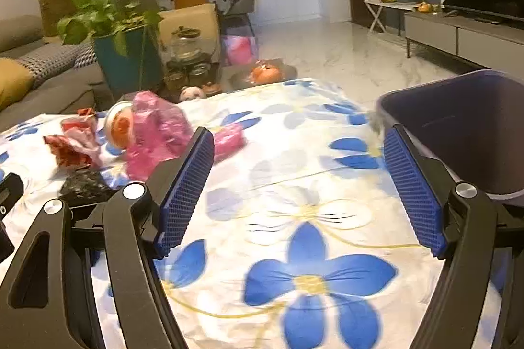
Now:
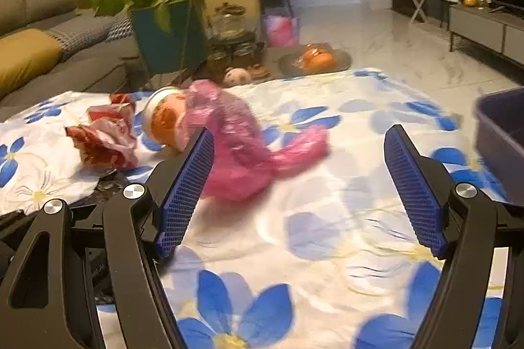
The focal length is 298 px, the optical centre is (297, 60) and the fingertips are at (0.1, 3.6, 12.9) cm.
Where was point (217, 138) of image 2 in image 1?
[155, 134]
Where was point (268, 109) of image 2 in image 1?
[208, 116]
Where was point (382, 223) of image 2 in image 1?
[275, 193]
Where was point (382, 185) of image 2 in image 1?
[281, 165]
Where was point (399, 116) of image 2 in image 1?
[311, 115]
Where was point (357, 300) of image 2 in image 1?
[249, 248]
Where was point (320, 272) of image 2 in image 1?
[226, 229]
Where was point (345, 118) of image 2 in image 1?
[264, 118]
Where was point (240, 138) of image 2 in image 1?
[173, 134]
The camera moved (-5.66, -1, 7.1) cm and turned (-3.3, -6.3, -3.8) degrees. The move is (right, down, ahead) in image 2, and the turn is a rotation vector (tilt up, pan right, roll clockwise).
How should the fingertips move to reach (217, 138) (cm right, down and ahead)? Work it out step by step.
Same point in image 1: (155, 134)
Lens distortion: too large to triangulate
Depth ~ 21.5 cm
Right of the camera ~ -6.1 cm
Down from the camera ~ 5.9 cm
Offset = (right, down, depth) - fingertips = (-6.1, 5.9, 21.5) - (0.1, 3.6, 12.9) = (-6.2, 2.3, 8.6) cm
Between the fingers? no
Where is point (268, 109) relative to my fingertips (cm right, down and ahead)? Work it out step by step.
Same point in image 1: (208, 116)
Lens distortion: too large to triangulate
Depth ~ 37.8 cm
Right of the camera = (x - centre x) * depth / focal length = (268 - 297) * 37.8 / 298 = -3.7 cm
Down from the camera = (y - centre y) * depth / focal length = (109 - 60) * 37.8 / 298 = 6.2 cm
Offset = (right, down, depth) - fingertips = (-3.7, 6.2, 37.8) - (0.1, 3.6, 12.9) = (-3.8, 2.6, 24.9) cm
Between the fingers? no
